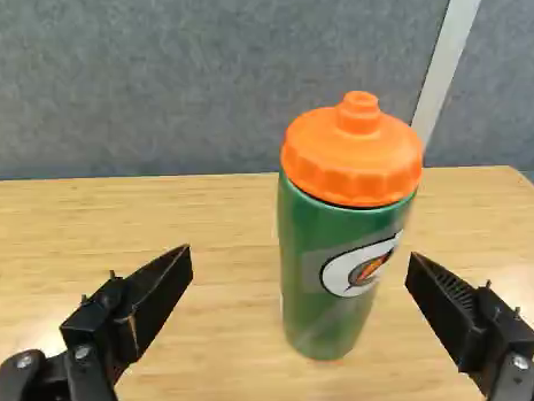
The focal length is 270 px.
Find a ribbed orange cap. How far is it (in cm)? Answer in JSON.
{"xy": [350, 154], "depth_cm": 11.6}
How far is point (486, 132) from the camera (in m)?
0.471
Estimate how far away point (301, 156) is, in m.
0.121
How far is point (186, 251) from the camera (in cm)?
17.2
